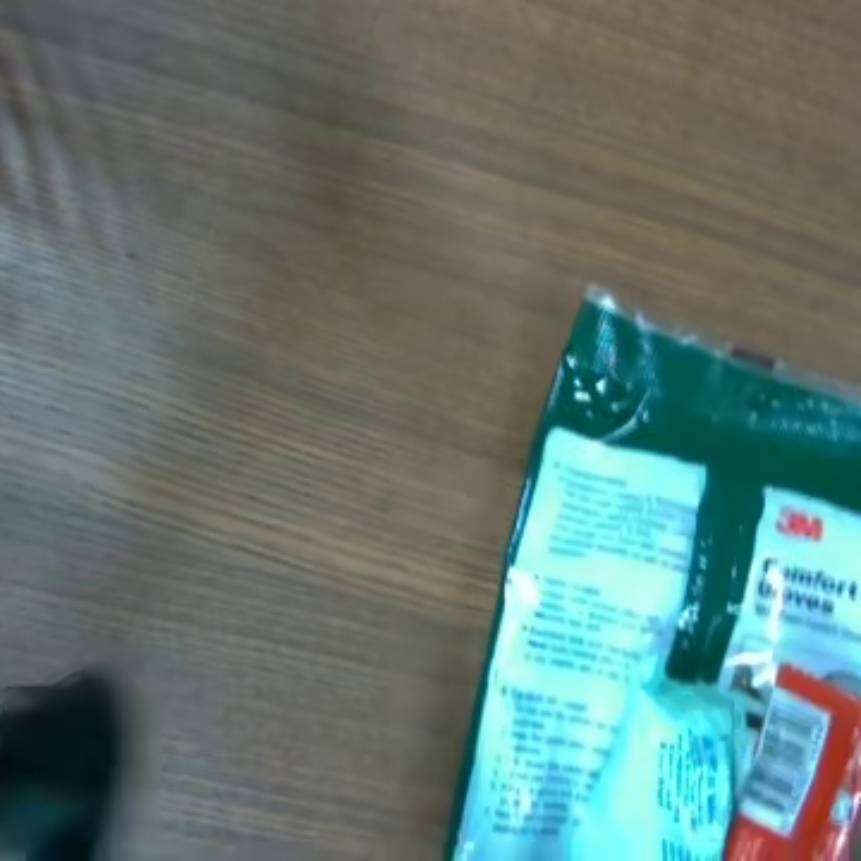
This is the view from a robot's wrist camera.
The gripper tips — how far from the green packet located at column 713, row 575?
0.151 m
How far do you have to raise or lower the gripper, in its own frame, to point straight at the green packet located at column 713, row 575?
down by 0.071 m
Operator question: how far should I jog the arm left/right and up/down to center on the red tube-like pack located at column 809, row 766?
right by 0.068 m / down by 0.090 m
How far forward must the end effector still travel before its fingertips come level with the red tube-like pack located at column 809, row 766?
0.068 m
